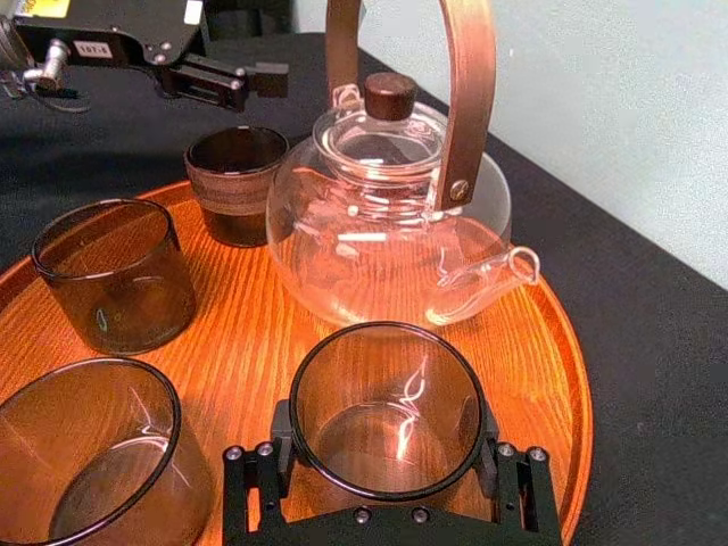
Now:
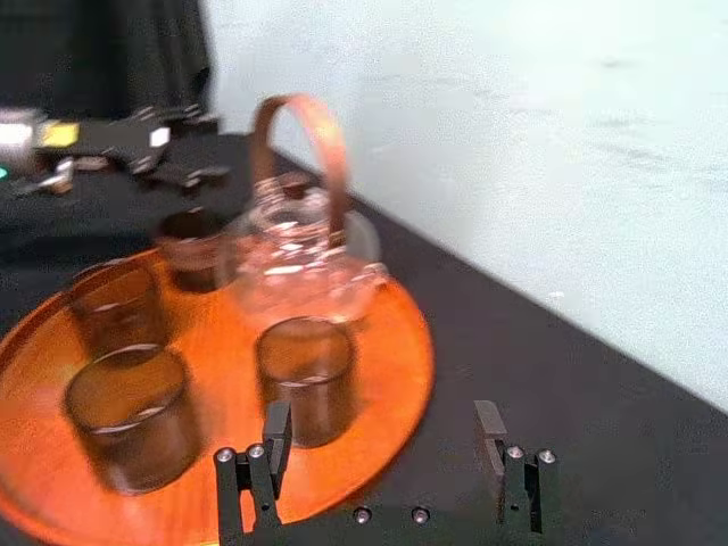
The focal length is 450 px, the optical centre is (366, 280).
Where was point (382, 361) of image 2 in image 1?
[502, 392]
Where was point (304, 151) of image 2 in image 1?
[400, 55]
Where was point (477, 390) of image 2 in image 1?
[664, 471]
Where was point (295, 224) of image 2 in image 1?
[383, 163]
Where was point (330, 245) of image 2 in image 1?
[440, 203]
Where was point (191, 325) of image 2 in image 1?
[228, 296]
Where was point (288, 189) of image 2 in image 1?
[376, 102]
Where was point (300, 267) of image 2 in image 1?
[387, 236]
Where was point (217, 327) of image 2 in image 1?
[263, 302]
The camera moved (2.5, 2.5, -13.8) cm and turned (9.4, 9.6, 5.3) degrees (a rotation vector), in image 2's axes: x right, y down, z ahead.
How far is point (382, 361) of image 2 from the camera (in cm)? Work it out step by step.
In image 1: (502, 392)
Lens distortion: small
Without the rotation = (502, 392) rotated by (-9.4, -9.6, -5.3) degrees = (441, 458)
Shift in y = 458 − 361 = 97 px
Pixels from centre = 458 − 280 = 178 px
Depth = (focal length × move down − pixels from centre × move ahead) / shift = (450 × 2.5 − 178 × (-13.8)) / 97 = (1125 − (-2456.4)) / 97 = 3581.4 / 97 = 36.9 cm
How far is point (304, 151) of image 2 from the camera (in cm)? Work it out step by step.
In image 1: (400, 55)
Lens distortion: small
Without the rotation = (400, 55) rotated by (-9.4, -9.6, -5.3) degrees = (308, 142)
Shift in y = 142 − 151 = -9 px, too small to triangulate
Depth by eye ≈ 73.6 cm
